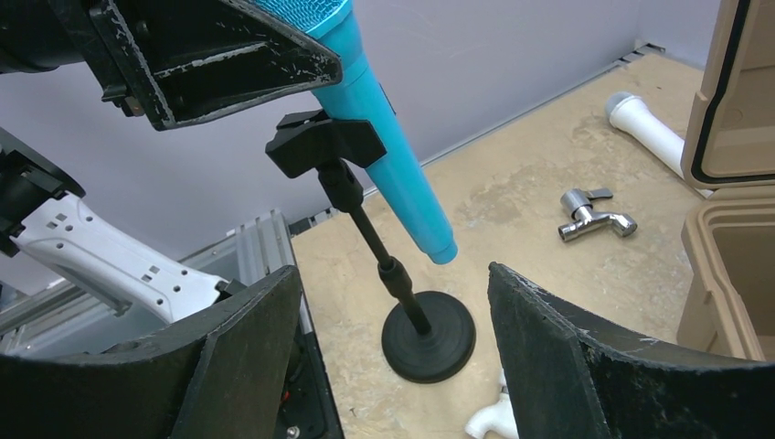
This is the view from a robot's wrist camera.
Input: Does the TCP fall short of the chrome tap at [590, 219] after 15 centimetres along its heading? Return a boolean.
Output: true
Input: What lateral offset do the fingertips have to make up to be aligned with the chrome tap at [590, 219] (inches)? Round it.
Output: Looks like 9 inches to the right.
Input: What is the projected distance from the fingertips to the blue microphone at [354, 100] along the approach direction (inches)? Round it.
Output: Still 4 inches.
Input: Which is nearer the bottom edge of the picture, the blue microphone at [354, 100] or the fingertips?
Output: The fingertips are closer to the bottom edge than the blue microphone at [354, 100].
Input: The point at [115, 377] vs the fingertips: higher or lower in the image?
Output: In the image, the point at [115, 377] appears lower than the fingertips.
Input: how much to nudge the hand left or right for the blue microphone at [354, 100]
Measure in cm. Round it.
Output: Best guess: 2 centimetres to the left.
